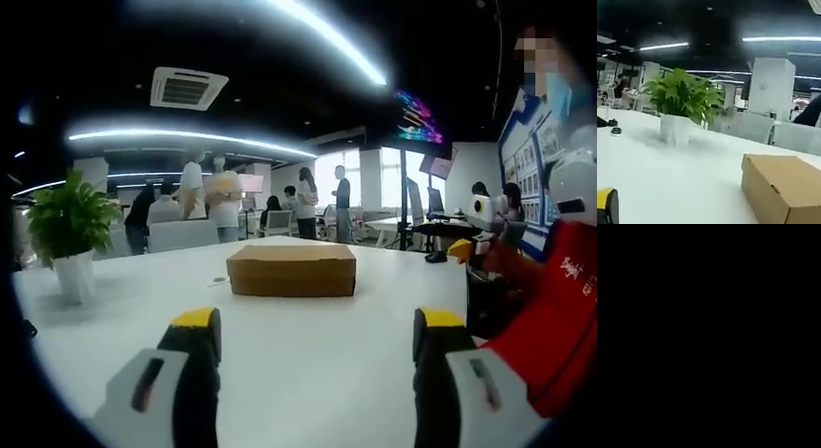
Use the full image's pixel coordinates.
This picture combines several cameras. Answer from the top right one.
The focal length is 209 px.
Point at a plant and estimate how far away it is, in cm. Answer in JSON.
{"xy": [681, 103], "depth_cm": 82.9}
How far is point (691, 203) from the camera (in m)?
0.382
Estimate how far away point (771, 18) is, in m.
3.215
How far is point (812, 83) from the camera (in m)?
4.732
